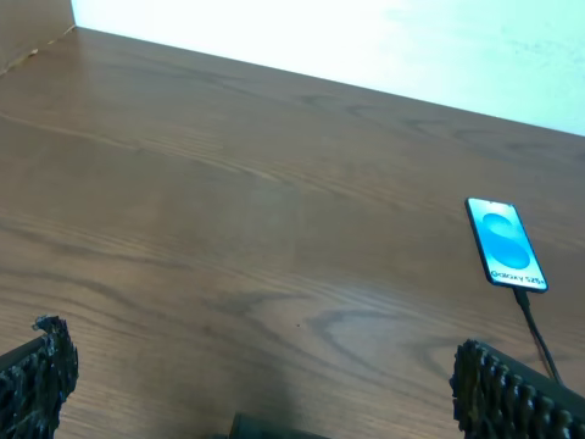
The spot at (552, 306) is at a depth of 51 cm.
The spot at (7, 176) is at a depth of 49 cm.
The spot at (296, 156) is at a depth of 63 cm.
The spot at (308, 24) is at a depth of 75 cm.
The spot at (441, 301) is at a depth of 48 cm.
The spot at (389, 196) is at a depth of 60 cm.
